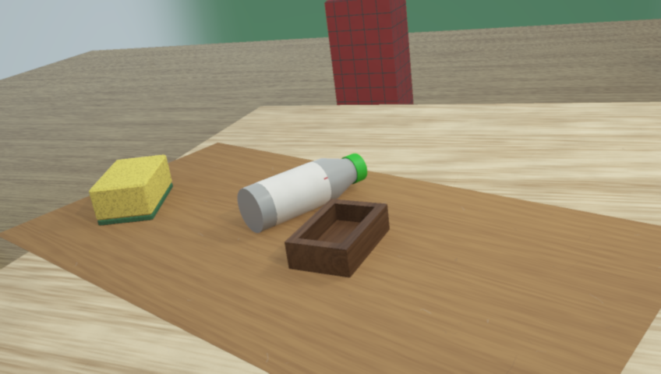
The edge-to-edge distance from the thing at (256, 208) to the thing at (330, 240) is 1.0 inches.
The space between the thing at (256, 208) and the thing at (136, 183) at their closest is 4.1 inches.
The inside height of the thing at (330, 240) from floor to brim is 0.7 inches.
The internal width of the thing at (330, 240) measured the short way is 1.6 inches.
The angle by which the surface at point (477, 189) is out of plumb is 89 degrees.
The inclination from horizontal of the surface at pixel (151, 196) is 89 degrees.
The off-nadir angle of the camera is 68 degrees.
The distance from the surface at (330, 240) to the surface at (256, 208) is 3.1 inches.
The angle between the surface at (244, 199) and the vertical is 0 degrees.
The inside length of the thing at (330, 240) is 2.7 inches.
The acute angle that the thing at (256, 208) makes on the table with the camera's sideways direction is 38 degrees.
